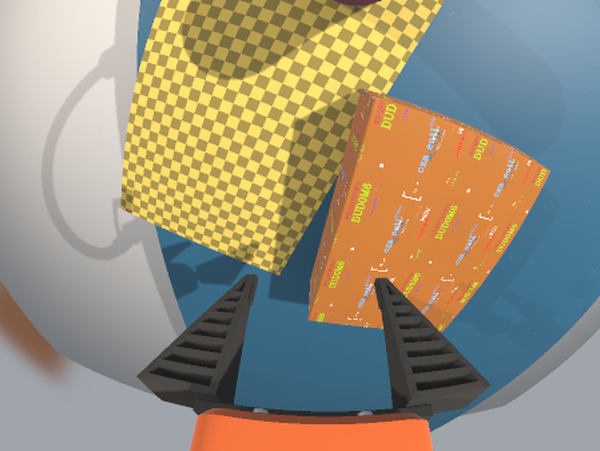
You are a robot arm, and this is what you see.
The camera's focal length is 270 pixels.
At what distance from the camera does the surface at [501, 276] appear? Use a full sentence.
From where the picture was taken, the surface at [501, 276] is about 28.6 cm away.
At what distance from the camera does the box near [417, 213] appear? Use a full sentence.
From where the picture was taken, the box near [417, 213] is about 17.9 cm away.
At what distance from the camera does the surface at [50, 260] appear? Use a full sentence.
From where the picture was taken, the surface at [50, 260] is about 167.7 cm away.
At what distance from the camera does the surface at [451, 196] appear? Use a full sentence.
From where the picture was taken, the surface at [451, 196] is about 16.8 cm away.
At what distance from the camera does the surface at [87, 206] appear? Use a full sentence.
From where the picture was taken, the surface at [87, 206] is about 131.5 cm away.
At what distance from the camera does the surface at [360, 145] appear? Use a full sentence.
From where the picture was taken, the surface at [360, 145] is about 15.9 cm away.
